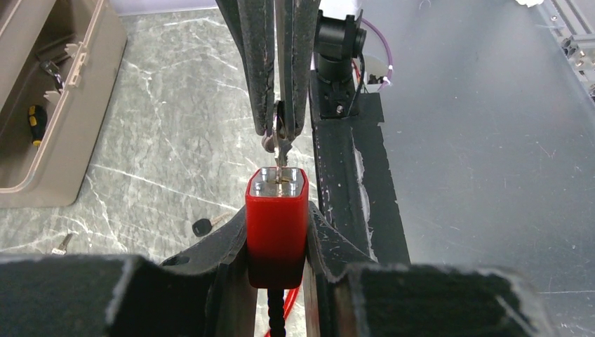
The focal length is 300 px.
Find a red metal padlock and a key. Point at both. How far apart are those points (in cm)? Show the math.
Red metal padlock: at (276, 193), depth ≈ 8.6 cm
Key: at (62, 246), depth ≈ 47.0 cm
Gap across the image ≈ 37.8 cm
Depth gap = 47.0 − 8.6 = 38.4 cm
Total distance = √(gap across the image² + depth gap²) = √(37.8² + 38.4²) = 53.9 cm
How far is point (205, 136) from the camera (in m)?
0.545
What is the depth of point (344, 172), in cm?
50.0
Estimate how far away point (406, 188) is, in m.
0.483
